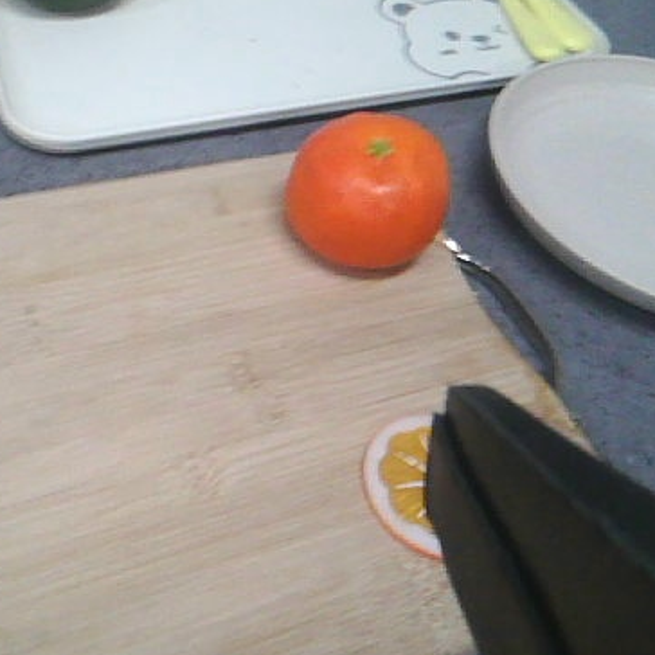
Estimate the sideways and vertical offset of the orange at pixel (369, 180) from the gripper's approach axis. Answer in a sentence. The sideways and vertical offset from the gripper's axis to the orange at pixel (369, 180) is 7.2cm right and 3.3cm down.
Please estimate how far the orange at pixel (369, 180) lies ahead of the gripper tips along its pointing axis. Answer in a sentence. The approach depth from the fingertips to the orange at pixel (369, 180) is about 25.5cm.
